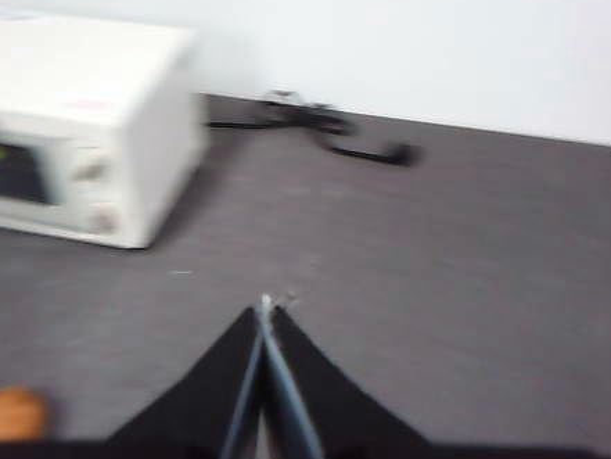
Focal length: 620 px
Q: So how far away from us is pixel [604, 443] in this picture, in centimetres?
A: 59.9 centimetres
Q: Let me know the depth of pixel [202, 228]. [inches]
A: 30.7 inches
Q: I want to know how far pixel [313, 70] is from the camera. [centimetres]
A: 92.0 centimetres
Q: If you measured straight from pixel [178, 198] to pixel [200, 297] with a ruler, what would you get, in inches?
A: 6.7 inches
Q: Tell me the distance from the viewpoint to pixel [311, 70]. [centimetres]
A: 92.1 centimetres
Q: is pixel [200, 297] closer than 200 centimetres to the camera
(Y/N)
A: Y
